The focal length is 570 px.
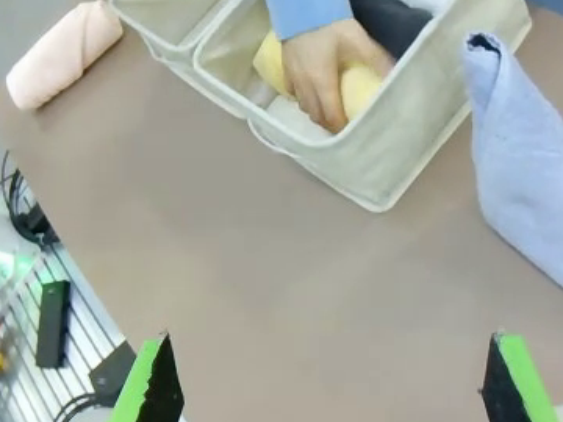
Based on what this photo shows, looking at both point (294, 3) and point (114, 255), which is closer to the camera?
point (294, 3)

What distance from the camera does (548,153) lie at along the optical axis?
37.3cm

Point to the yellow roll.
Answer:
(362, 89)

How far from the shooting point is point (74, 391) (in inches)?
33.29

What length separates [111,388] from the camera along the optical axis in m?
0.799

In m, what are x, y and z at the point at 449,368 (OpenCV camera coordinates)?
(0.146, 0.140, 0.473)

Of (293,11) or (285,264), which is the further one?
(285,264)

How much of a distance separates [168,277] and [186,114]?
22.1cm

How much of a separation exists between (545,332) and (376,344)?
0.155 meters

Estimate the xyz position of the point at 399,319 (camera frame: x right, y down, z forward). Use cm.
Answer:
(10.8, 10.1, 51.2)

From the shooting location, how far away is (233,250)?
625mm

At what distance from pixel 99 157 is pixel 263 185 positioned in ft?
0.959

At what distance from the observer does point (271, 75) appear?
629mm

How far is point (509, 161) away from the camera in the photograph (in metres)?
0.389

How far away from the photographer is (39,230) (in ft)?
3.293

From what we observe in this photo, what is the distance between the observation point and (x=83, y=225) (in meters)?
0.755

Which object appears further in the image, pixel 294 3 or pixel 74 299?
pixel 74 299

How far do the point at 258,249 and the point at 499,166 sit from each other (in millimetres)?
292
